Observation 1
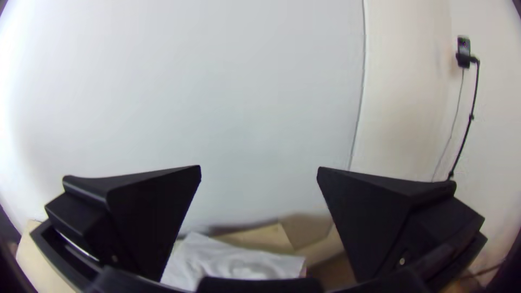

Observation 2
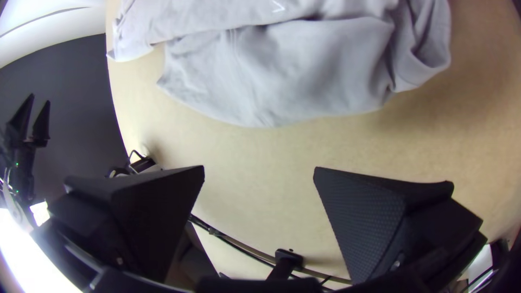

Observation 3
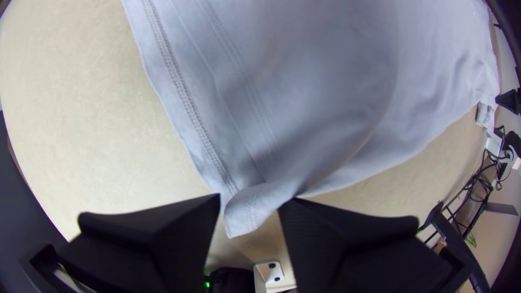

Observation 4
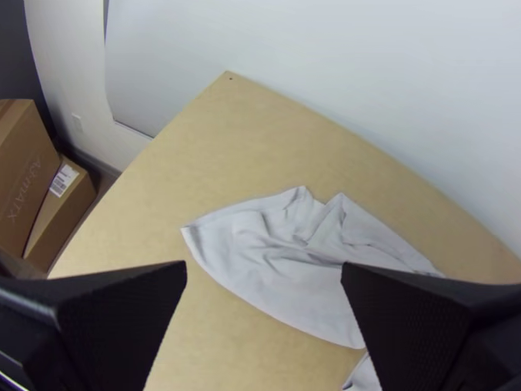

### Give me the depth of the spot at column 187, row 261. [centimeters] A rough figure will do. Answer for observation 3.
Approx. 6 cm

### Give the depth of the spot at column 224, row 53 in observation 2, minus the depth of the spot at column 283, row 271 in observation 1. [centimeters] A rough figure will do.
-13 cm

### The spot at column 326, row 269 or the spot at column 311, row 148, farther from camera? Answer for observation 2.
The spot at column 326, row 269

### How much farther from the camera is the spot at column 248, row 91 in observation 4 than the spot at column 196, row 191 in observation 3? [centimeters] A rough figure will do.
41 cm

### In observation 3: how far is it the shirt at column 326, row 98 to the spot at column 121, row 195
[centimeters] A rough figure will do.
Approx. 16 cm

